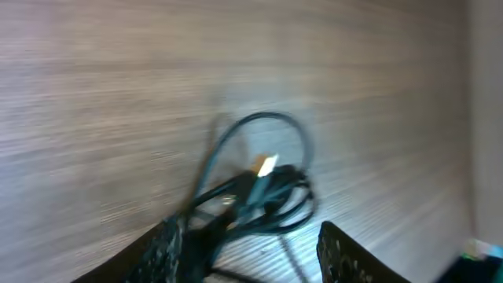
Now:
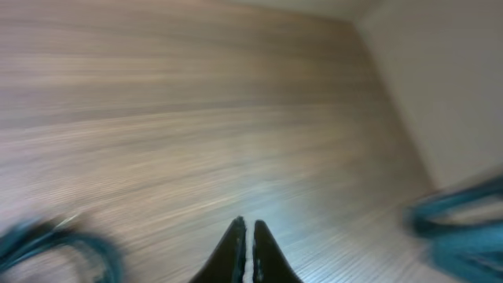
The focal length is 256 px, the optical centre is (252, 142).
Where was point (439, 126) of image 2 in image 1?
out of view
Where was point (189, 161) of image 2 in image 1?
[213, 45]
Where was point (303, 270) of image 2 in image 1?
[326, 206]
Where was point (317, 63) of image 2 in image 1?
out of view
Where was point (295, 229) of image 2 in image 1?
[326, 160]
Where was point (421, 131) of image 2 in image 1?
[482, 73]
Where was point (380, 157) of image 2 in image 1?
[431, 94]
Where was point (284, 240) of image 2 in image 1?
[312, 170]
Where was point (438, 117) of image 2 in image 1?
out of view
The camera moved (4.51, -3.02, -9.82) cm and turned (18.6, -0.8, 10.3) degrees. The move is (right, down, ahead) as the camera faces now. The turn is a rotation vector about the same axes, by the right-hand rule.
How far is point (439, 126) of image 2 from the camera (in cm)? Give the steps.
Match in image 1: out of view, so can't triangulate
Depth by eye: about 67.9 cm
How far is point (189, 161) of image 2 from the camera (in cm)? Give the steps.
Match in image 1: (213, 45)
Lens distortion: small
With the camera's turn undone = (213, 45) rotated by (-18.6, 0.8, -10.3) degrees = (210, 140)
Parallax in x = 210 - 189 = 21 px
Pixels from centre = 210 - 252 = -42 px
Depth = (focal length * move right - pixels from centre * move ahead) / parallax = (256 * 4.51 - (-42) * (-9.82)) / 21 = (1154.56 - 412.44) / 21 = 742.12 / 21 = 35.3 cm
